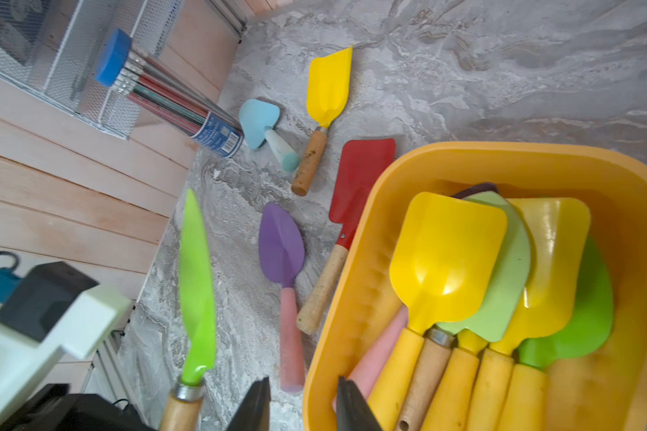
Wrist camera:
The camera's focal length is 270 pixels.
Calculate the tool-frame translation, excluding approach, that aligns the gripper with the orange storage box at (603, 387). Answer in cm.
16.8 cm right, then 5.1 cm down
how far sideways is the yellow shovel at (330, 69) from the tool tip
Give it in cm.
3.0 cm right
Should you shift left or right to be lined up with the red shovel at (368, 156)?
right
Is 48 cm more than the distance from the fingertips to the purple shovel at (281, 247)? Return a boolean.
true
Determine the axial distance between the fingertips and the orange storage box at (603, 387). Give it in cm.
approximately 4.2 cm
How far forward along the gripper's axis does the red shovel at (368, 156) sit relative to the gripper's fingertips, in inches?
approximately 9.5 in
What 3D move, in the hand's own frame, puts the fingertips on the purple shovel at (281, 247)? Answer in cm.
3.3 cm left, then 7.8 cm down, then 24.9 cm forward
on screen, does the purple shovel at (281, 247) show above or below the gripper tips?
above
